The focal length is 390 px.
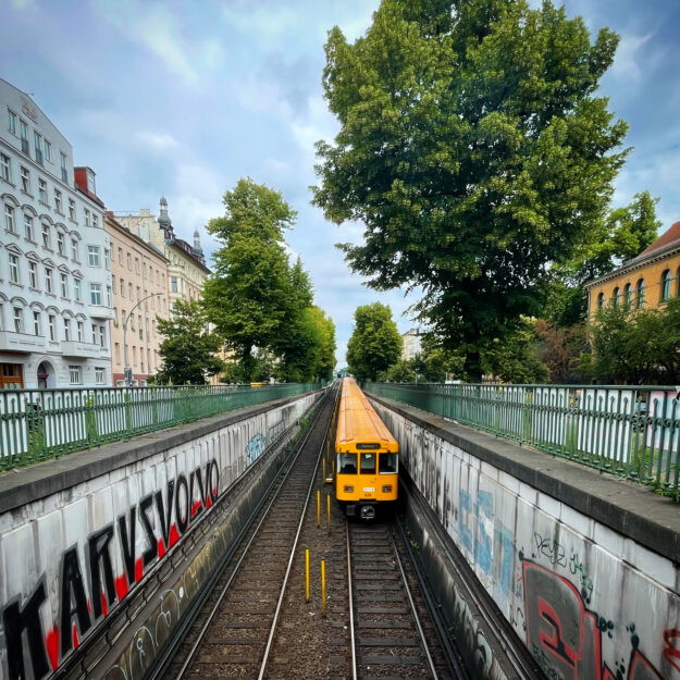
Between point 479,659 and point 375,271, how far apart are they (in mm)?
11447

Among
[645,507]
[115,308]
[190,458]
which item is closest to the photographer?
[645,507]

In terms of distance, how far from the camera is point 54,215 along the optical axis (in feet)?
93.4

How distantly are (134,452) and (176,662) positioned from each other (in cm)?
377

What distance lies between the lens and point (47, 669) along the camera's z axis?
4.80 meters

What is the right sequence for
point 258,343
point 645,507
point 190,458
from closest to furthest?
point 645,507, point 190,458, point 258,343

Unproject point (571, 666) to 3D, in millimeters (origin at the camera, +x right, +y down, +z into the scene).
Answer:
(2622, 3693, 4441)

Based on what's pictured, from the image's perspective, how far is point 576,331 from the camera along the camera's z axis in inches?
1430

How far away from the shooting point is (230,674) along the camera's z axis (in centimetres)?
673

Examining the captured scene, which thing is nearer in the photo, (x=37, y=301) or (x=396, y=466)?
(x=396, y=466)

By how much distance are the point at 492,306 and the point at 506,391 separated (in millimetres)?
5839

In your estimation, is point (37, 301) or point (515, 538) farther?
point (37, 301)

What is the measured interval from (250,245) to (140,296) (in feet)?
71.5

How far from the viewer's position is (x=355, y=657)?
275 inches

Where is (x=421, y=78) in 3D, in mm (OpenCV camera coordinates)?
(2352, -7525, 11312)

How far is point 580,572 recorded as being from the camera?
14.5 ft

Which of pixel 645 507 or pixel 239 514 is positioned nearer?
pixel 645 507

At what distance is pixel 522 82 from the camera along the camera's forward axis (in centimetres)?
1092

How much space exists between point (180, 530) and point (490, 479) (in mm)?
6916

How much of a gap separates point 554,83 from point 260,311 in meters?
19.0

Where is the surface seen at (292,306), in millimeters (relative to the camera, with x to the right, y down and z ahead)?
(-3350, -2360, 27469)

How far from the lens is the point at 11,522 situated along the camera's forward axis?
14.8 feet

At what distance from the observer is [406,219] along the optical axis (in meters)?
11.8
